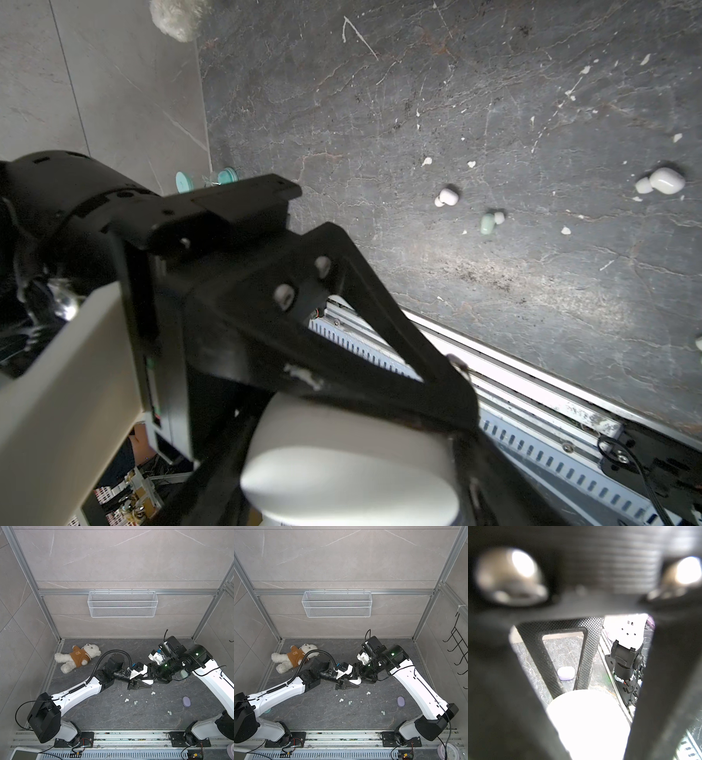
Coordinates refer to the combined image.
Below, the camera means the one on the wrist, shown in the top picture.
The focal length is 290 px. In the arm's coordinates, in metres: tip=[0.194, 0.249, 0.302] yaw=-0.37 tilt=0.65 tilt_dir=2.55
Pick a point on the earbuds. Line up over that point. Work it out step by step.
Earbuds: at (659, 180)
Going straight down, the gripper lands at: (517, 237)
Error right in the picture ~ 0.096 m
Error up in the picture ~ 0.060 m
Picture right, in the arm's axes = (cos(yaw), sin(yaw)) = (cos(-0.37), sin(-0.37)) = (0.932, -0.362)
Picture up, in the arm's axes = (-sin(yaw), cos(yaw)) = (0.362, 0.932)
Move = error right * picture right + error up * picture up = 0.096 * (0.932, -0.362) + 0.060 * (0.362, 0.932) = (0.111, 0.021) m
Target = tip + move = (0.194, 0.249) + (0.111, 0.021) = (0.305, 0.270) m
Length of the move = sqrt(0.111**2 + 0.021**2) = 0.113 m
Lined up before moving (within 0.02 m)? 0.113 >= 0.02, so no
